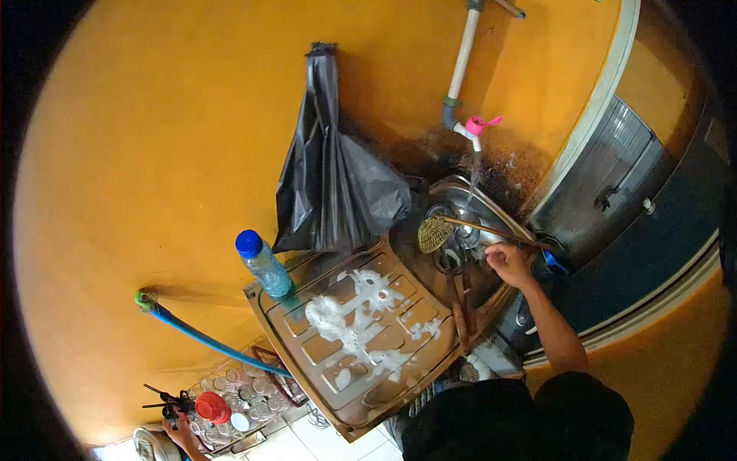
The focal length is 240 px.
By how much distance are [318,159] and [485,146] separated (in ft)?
1.805

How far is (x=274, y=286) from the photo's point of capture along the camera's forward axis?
0.402m

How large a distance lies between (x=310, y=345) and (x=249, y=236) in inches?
10.02

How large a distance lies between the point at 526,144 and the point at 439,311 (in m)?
0.502

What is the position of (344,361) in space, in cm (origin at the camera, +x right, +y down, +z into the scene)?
(-6.3, 25.3, 41.7)

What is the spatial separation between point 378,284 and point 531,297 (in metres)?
0.325

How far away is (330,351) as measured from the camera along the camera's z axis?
0.424 m

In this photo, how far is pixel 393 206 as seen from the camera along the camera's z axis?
0.387 meters

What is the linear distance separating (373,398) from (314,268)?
1.113 feet

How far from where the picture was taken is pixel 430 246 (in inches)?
24.48

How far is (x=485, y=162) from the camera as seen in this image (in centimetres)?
67.3

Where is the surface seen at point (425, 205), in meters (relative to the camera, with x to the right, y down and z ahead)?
(0.150, -0.084, 0.720)

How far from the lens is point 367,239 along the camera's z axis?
0.521 meters

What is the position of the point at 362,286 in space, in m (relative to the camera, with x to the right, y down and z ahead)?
(-0.031, 0.117, 0.508)

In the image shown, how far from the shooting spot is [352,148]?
0.322 m

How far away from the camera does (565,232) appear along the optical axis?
1.291 m

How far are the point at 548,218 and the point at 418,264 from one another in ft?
4.994

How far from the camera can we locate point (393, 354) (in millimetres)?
433
